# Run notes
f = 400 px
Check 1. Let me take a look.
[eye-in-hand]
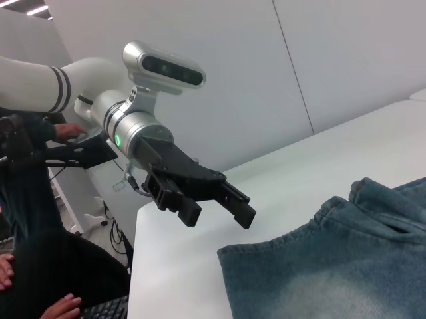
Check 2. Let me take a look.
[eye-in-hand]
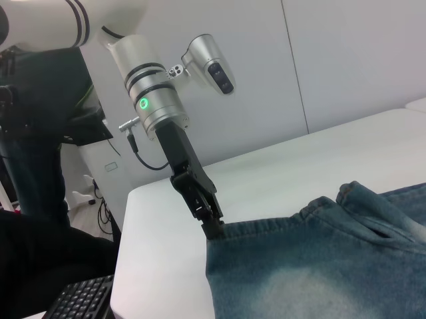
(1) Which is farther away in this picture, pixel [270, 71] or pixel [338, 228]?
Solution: Pixel [270, 71]
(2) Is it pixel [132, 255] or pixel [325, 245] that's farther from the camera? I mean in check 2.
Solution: Pixel [132, 255]
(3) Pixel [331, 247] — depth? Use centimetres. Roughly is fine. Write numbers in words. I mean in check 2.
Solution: Forty-two centimetres
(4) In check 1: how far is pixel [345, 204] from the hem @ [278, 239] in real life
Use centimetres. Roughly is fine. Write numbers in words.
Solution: Nine centimetres
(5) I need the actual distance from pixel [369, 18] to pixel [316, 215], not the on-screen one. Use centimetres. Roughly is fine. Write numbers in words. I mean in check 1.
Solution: Fifty centimetres
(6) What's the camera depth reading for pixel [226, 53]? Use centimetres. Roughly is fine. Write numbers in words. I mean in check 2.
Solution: Eighty centimetres
